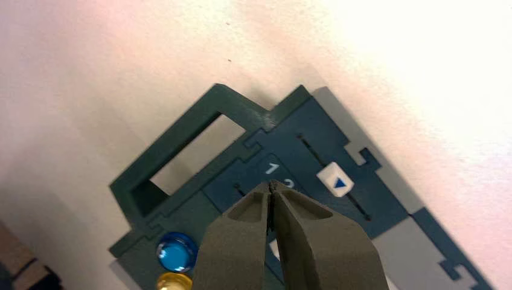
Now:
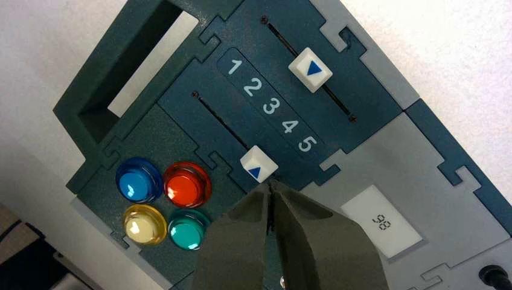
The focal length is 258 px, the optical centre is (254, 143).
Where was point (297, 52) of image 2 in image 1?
[324, 163]
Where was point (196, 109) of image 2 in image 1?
[235, 198]
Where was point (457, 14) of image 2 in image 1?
[452, 118]
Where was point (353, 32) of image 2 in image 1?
[371, 152]
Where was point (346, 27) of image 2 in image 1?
[366, 148]
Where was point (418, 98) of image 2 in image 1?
[423, 206]
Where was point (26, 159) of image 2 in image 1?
[57, 206]
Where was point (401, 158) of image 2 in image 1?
[408, 253]
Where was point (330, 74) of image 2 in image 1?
[352, 183]
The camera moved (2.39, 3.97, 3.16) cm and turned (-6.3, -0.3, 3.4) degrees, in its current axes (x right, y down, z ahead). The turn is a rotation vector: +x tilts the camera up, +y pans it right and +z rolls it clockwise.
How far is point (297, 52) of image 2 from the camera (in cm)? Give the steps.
In image 1: (324, 163)
Lens distortion: small
Corrected for the turn = (324, 163) rotated by (6.3, 0.3, -3.4) degrees = (326, 130)
Shift in y = 130 − 52 = 78 px
Pixels from centre = 130 − 143 = -13 px
Depth = (focal length × move down − pixels from centre × move ahead) ÷ shift = (258 × 3.97 − (-13) × 3.16) ÷ 78 = (1024.26 − (-41.08)) ÷ 78 = 1065.34 ÷ 78 = 13.7 cm
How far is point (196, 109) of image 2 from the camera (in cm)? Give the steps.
In image 1: (235, 198)
Lens distortion: small
Corrected for the turn = (235, 198) rotated by (6.3, 0.3, -3.4) degrees = (239, 170)
Shift in y = 170 − 109 = 61 px
Pixels from centre = 170 − 143 = 27 px
Depth = (focal length × move down − pixels from centre × move ahead) ÷ shift = (258 × 3.97 − 27 × 3.16) ÷ 61 = (1024.26 − 85.32) ÷ 61 = 938.94 ÷ 61 = 15.4 cm
